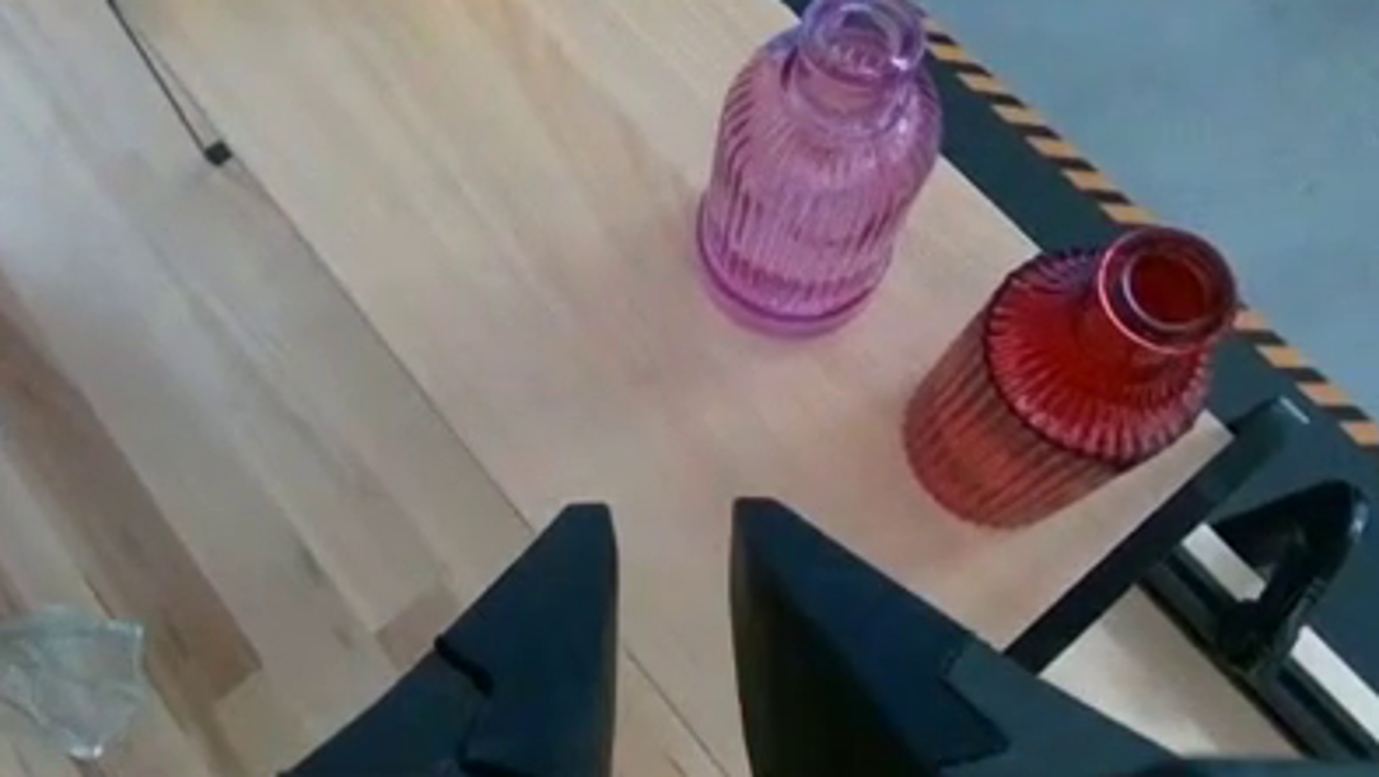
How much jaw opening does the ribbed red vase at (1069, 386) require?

~5.6 cm

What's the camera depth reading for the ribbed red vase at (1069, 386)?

~27.3 cm

